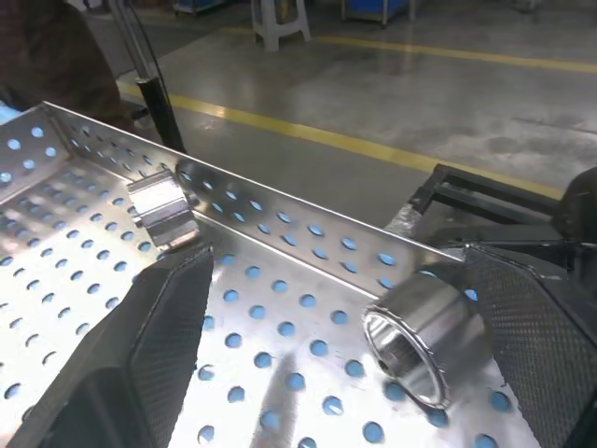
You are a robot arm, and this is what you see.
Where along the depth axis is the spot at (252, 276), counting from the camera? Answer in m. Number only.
0.169
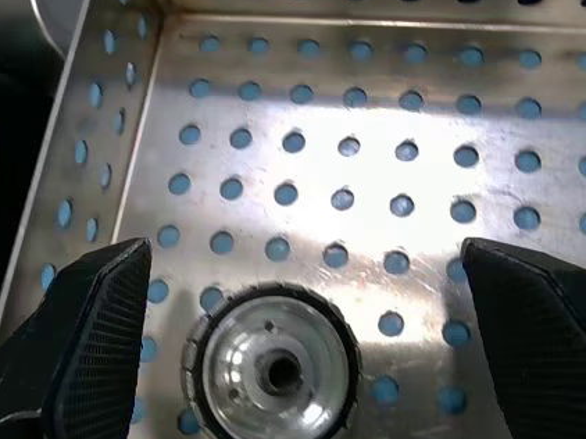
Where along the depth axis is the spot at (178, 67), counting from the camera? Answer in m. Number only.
0.157
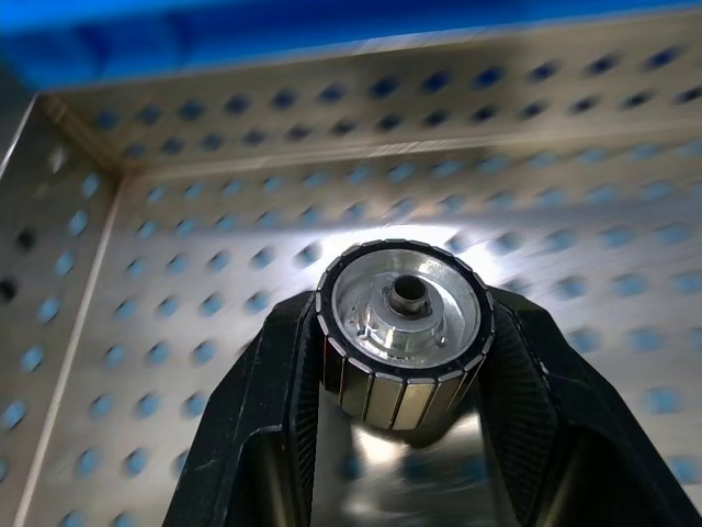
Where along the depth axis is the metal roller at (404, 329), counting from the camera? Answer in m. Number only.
0.079
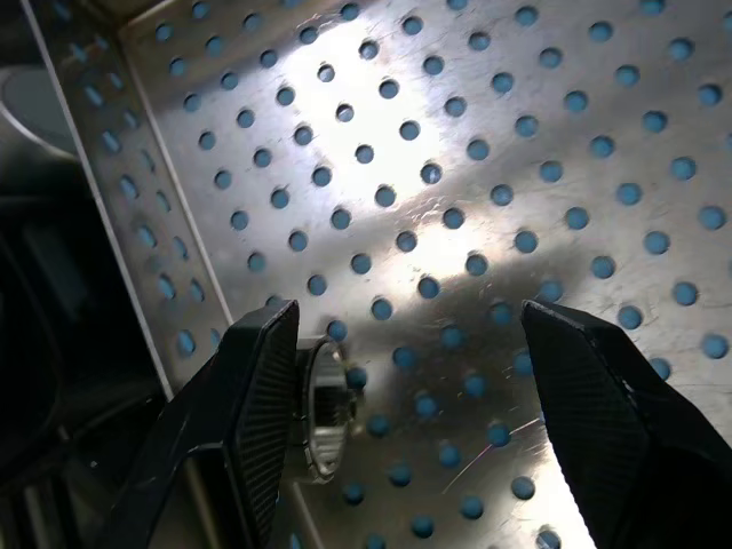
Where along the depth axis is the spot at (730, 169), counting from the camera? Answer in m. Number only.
0.117
